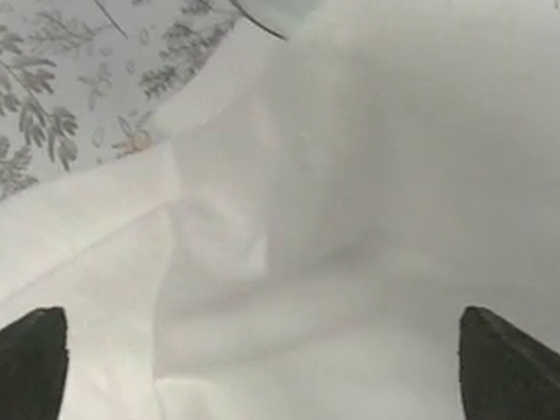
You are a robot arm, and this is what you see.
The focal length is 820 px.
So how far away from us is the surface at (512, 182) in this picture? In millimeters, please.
278mm
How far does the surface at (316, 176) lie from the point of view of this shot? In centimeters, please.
30.9cm
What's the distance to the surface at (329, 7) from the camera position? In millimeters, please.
158mm
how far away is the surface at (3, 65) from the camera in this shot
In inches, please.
15.8in
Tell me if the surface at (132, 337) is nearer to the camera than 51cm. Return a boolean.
true
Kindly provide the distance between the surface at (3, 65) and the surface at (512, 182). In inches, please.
10.0in
